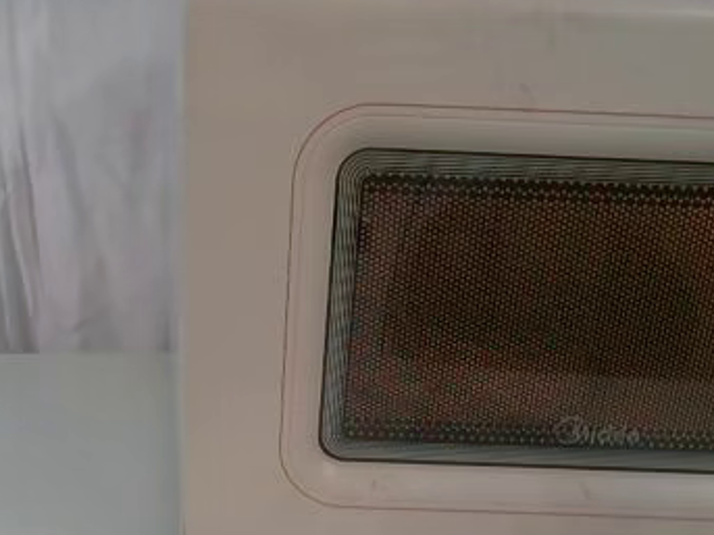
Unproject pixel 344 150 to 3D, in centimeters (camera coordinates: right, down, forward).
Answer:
(-0.5, -4.0, 29.6)

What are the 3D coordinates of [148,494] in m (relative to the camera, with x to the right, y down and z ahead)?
(-0.115, 0.126, 0.439)

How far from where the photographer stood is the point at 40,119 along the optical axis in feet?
2.05

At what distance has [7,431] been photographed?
0.49m

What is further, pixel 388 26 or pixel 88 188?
pixel 88 188

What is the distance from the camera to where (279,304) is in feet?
1.02

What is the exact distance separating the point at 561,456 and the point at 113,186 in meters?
0.43

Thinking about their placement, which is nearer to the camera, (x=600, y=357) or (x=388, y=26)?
(x=388, y=26)

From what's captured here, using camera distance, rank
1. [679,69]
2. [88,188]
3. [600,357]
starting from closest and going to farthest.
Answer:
[679,69], [600,357], [88,188]

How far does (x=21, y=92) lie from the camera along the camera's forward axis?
61.7 cm

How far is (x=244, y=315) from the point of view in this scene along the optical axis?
0.31 m

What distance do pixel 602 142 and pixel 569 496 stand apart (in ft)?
0.52

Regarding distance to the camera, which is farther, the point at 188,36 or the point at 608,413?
the point at 608,413

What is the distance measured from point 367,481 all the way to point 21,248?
0.42m

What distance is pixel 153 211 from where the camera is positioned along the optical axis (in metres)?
0.66

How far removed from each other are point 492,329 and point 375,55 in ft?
0.39

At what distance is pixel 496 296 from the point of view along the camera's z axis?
330 mm

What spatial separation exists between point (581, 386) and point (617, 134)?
0.339 feet

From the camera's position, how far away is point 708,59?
311 millimetres

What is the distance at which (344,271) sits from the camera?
0.31m

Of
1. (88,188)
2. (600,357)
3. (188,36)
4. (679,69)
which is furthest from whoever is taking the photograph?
(88,188)

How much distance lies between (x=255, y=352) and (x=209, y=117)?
91 millimetres

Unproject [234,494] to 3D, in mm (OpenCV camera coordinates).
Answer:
(-51, 95, 337)
